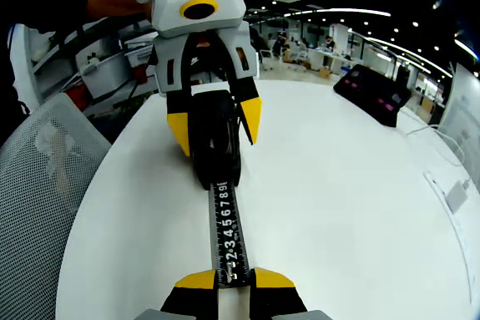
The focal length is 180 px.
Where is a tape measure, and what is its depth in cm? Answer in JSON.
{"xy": [229, 258], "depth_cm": 12.2}
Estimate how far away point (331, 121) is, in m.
0.274
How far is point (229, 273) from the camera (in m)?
0.113
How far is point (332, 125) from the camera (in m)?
0.264
